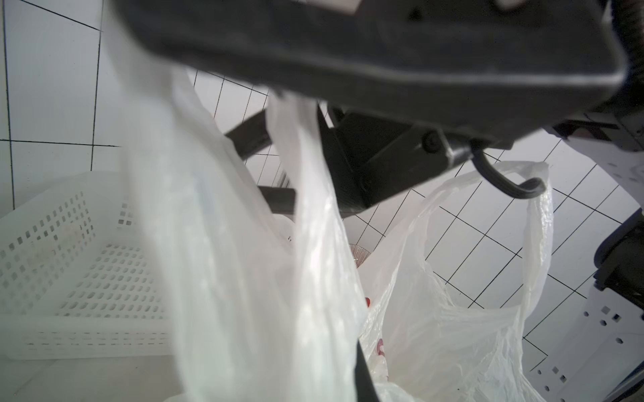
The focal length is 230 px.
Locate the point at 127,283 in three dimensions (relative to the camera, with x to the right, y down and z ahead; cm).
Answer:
(-30.7, 11.4, 33.7)

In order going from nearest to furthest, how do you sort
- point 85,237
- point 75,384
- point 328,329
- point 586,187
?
point 328,329, point 75,384, point 85,237, point 586,187

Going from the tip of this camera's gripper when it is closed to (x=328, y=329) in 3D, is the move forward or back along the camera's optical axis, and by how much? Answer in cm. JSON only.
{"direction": "back", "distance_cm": 2.5}

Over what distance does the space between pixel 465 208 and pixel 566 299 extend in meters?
0.294

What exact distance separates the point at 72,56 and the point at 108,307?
12.47 inches

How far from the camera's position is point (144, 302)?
0.325m

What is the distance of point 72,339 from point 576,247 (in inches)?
34.32

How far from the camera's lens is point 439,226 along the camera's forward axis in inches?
25.45

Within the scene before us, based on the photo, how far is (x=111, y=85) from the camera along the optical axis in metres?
0.345

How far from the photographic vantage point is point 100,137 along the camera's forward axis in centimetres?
36.5

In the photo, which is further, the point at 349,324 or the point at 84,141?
the point at 84,141

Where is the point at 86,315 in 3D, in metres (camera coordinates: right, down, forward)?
(-0.310, 0.133, 0.283)

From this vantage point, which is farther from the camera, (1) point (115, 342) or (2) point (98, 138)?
(2) point (98, 138)

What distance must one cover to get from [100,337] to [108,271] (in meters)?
0.158

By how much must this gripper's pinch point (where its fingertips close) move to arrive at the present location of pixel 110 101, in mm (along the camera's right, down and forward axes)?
(-350, -198, 258)

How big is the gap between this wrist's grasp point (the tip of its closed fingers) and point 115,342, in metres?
0.280

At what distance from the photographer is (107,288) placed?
1.048 feet

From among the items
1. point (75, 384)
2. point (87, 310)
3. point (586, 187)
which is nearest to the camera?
point (75, 384)

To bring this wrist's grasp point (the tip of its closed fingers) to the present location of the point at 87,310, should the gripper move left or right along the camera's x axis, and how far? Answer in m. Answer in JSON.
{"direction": "left", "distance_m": 0.314}

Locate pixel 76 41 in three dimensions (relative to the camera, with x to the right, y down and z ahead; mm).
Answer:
(-339, -198, 299)

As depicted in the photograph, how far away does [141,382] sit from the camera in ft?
0.846

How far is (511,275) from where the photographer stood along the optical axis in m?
0.584

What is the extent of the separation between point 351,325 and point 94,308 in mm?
398

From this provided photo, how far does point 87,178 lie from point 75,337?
229mm

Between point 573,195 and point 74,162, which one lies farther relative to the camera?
point 573,195

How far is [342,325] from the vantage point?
0.072 meters

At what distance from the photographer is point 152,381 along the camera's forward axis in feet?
0.863
